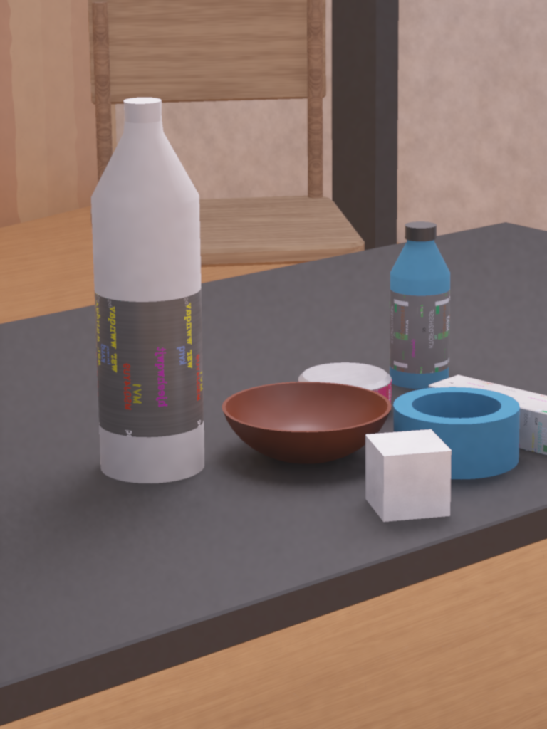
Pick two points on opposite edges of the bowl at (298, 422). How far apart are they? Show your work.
Real size ≈ 13.1 cm
Edge pixels: (228, 422), (384, 422)
Apparent size = 384 − 228 = 156 px
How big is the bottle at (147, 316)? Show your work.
Real size ≈ 31.6 cm
Edge pixels: (143, 97), (151, 482)
Apparent size = √((151 − 143)² + (482 − 97)²) = 385 px
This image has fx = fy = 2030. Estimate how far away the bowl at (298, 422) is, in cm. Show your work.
Distance from the camera = focal length × real size ÷ apparent size = 2030 × 13.1 ÷ 156 = 170.5 cm
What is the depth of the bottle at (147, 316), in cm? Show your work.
Distance from the camera = focal length × real size ÷ apparent size = 2030 × 31.6 ÷ 385 = 166.6 cm
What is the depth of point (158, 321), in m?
1.641
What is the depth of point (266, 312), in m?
2.212
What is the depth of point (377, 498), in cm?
160.0
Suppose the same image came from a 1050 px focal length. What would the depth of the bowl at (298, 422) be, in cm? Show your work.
Distance from the camera = focal length × real size ÷ apparent size = 1050 × 13.1 ÷ 156 = 88.2 cm
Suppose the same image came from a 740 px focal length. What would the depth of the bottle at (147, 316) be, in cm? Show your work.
Distance from the camera = focal length × real size ÷ apparent size = 740 × 31.6 ÷ 385 = 60.7 cm
